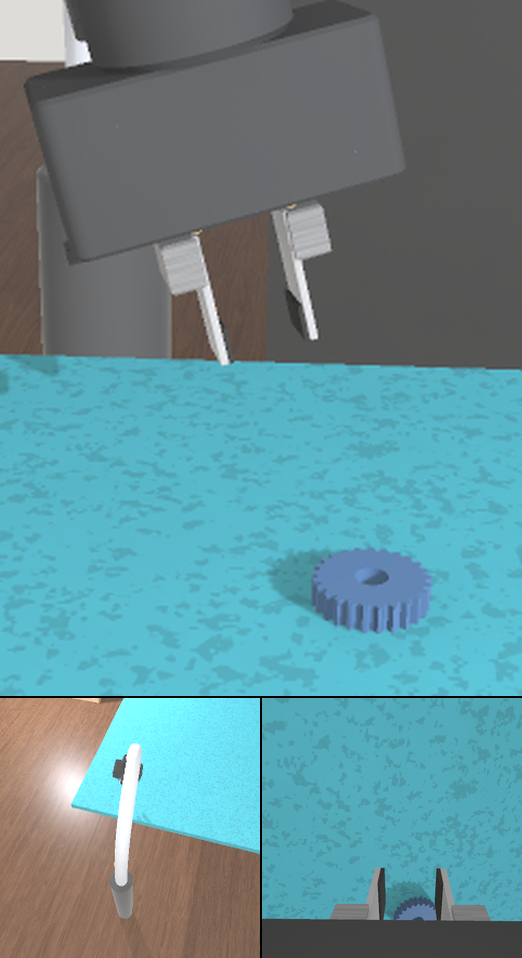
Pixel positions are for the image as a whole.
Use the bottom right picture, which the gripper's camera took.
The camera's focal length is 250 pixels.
Query: Which way and how far, horizontally and vertically, to line the fingers up with the gear?
Result: right by 0.2 inches, down by 2.6 inches
Query: How far must the end effector move forward until its tips are level with the gear?
Result: 2.3 inches
